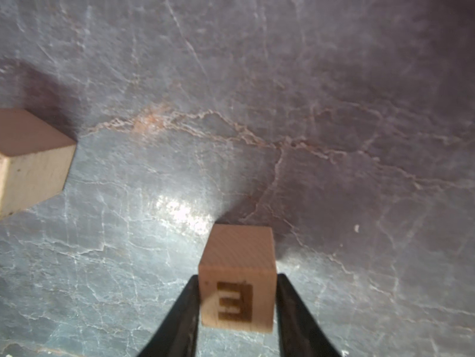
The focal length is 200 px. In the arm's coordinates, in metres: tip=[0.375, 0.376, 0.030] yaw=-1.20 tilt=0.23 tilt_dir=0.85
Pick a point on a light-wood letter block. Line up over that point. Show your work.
Light-wood letter block: pixel (237, 265)
Going straight down, the gripper lands at: (236, 288)
Error right in the picture ≈ 0.002 m
Error up in the picture ≈ 0.021 m
Picture right, in the arm's axes = (cos(yaw), sin(yaw)) = (cos(-1.20), sin(-1.20)) = (0.362, -0.932)
Picture up, in the arm's axes = (-sin(yaw), cos(yaw)) = (0.932, 0.362)
Move = error right * picture right + error up * picture up = 0.002 * (0.362, -0.932) + 0.021 * (0.932, 0.362) = (0.020, 0.006) m
New position = tip + move = (0.375, 0.376) + (0.020, 0.006) = (0.395, 0.382) m
Length of the move = sqrt(0.020^2 + 0.006^2) = 0.021 m
Already lined up (within 0.02 m)? 0.021 >= 0.02, so no
